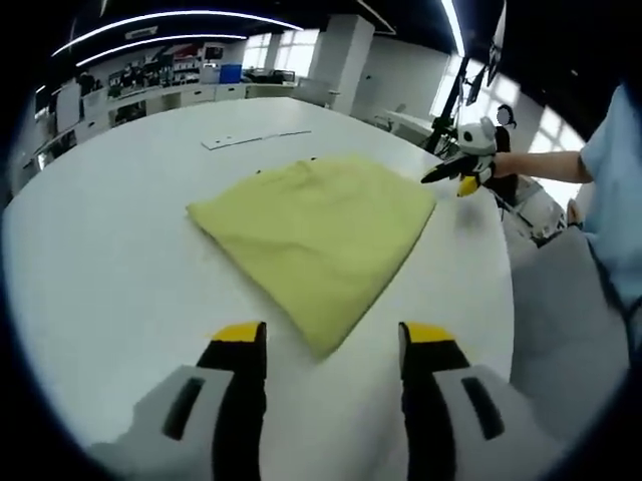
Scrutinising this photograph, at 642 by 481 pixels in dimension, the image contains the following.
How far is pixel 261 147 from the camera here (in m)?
0.365

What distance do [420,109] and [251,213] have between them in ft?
15.973

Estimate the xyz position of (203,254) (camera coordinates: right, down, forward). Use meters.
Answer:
(-0.116, 0.017, 0.167)

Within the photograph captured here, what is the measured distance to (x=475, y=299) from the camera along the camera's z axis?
8.09 inches

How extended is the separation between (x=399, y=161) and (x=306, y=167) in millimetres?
300

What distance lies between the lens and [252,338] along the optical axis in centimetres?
9.0

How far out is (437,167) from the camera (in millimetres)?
395

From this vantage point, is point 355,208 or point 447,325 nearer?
point 447,325

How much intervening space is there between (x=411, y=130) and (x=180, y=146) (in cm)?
229.4

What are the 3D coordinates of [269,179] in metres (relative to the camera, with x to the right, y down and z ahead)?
(-0.081, -0.074, 0.267)

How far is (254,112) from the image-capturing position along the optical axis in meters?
0.591

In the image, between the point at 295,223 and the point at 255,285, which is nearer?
the point at 255,285

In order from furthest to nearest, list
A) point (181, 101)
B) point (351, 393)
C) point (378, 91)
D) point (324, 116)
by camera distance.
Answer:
point (378, 91) > point (181, 101) > point (324, 116) > point (351, 393)

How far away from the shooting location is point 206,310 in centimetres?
13.1

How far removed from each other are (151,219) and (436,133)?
44.21 inches

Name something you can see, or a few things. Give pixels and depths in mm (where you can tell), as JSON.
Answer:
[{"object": "folded garment", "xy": [316, 235], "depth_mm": 215}, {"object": "table", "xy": [100, 271]}]

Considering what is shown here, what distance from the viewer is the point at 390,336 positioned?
154mm

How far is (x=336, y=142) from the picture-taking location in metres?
0.487
